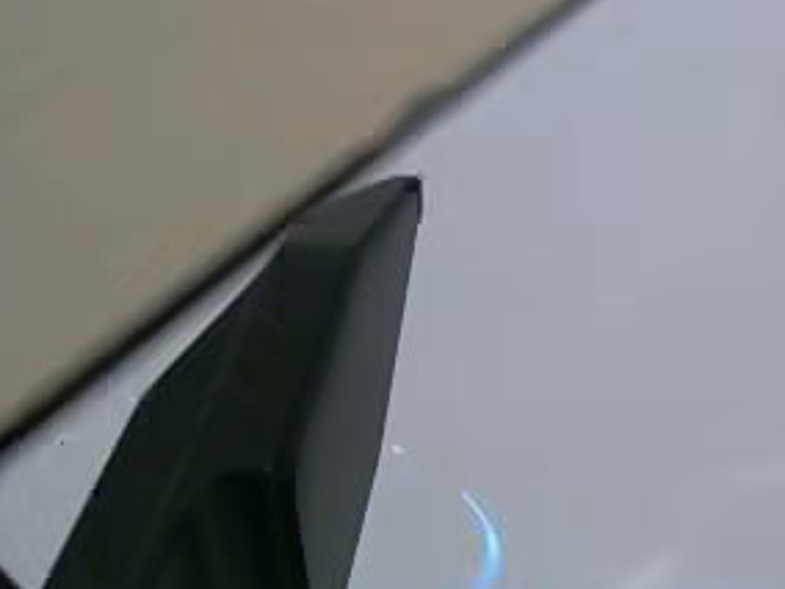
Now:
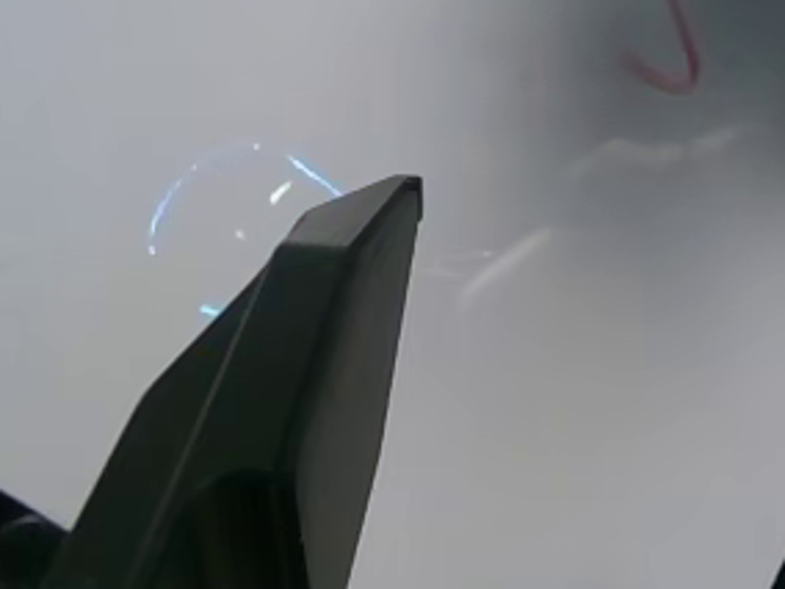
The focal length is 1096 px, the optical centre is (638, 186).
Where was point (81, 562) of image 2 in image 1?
on the gripper
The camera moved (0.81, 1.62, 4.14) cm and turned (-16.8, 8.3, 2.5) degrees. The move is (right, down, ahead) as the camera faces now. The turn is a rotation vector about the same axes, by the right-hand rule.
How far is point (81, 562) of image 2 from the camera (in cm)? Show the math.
Match in image 1: it moves with the camera, so can't triangulate
Depth ≈ 6.9 cm
